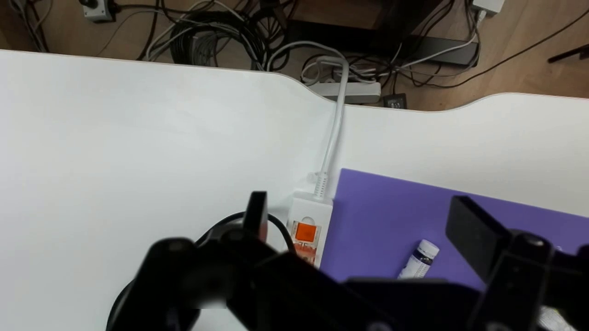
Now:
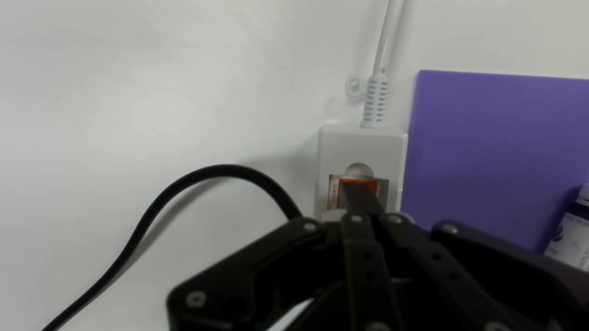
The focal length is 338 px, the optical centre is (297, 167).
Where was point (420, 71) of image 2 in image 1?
[342, 169]
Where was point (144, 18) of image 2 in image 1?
[211, 125]
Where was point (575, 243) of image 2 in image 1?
[410, 270]
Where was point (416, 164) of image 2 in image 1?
[337, 217]
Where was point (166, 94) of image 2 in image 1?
[215, 162]
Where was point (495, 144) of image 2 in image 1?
[378, 213]
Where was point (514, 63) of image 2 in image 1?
[391, 174]
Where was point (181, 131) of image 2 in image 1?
[219, 181]
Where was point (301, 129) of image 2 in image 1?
[280, 190]
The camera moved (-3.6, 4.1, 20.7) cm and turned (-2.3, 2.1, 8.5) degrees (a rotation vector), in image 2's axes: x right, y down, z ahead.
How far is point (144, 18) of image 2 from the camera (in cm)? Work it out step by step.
Same point in image 1: (211, 125)
Lens distortion: small
Without the rotation = (211, 125) rotated by (2.3, -2.1, -8.5) degrees = (191, 125)
Parallax in y = 125 - 18 = 107 px
Pixels from centre = 125 - 167 = -42 px
Depth = (focal length * move down - pixels from centre * move ahead) / parallax = (338 * 4.1 - (-42) * 20.7) / 107 = (1385.8 - (-869.4)) / 107 = 2255.2 / 107 = 21.1 cm
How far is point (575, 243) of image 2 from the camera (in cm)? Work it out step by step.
Same point in image 1: (410, 270)
Lens distortion: small
Without the rotation = (410, 270) rotated by (2.3, -2.1, -8.5) degrees = (408, 238)
Parallax in x = 408 - 575 = -167 px
Pixels from centre = 408 - 297 = 111 px
Depth = (focal length * move right - pixels from centre * move ahead) / parallax = (338 * (-3.6) - 111 * 20.7) / (-167) = (-1216.8 - 2297.7) / (-167) = -3514.5 / (-167) = 21.0 cm
